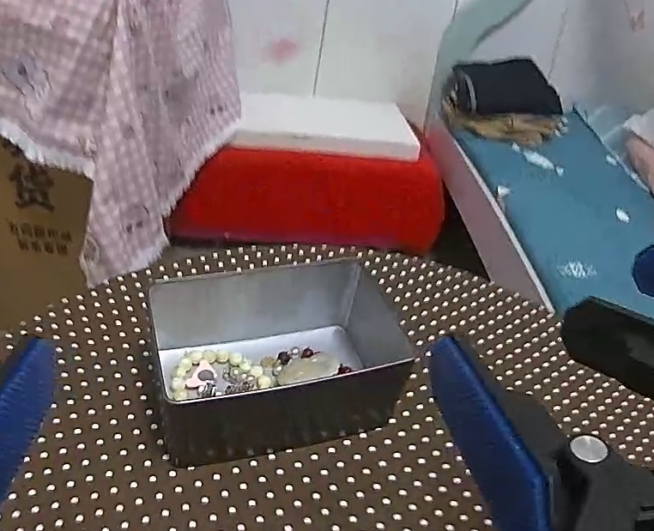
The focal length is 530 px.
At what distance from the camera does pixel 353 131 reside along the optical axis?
1437 mm

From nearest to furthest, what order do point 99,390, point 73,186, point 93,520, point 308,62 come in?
1. point 93,520
2. point 99,390
3. point 73,186
4. point 308,62

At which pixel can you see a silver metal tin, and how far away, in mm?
[382,327], 339 mm

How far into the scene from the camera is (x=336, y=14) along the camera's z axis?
1.477 metres

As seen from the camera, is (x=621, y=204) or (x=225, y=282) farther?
(x=621, y=204)

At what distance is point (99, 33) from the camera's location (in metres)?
0.730

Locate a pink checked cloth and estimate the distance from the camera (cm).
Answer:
(73, 70), 74.2 cm

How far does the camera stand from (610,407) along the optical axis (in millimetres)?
369

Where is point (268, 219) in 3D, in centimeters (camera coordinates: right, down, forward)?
(-16.6, -13.0, 149.0)

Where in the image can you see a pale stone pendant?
[307, 371]

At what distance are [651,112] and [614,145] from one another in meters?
0.185

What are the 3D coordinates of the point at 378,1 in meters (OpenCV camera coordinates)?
(0.178, -0.787, 1.460)

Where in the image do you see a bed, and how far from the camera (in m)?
[613,215], 1.213 m

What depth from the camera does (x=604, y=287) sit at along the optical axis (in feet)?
3.196

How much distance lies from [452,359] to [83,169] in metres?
0.853

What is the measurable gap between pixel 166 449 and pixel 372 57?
1507 mm

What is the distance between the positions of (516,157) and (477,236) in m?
0.267

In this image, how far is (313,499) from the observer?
0.951 feet

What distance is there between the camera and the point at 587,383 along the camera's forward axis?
1.272 feet

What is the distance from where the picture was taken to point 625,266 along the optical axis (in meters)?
1.047

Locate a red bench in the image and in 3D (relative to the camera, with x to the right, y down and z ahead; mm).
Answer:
[315,190], at (-31, -206, 1443)

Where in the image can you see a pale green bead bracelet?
(214, 367)

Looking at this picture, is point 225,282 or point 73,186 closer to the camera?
point 225,282
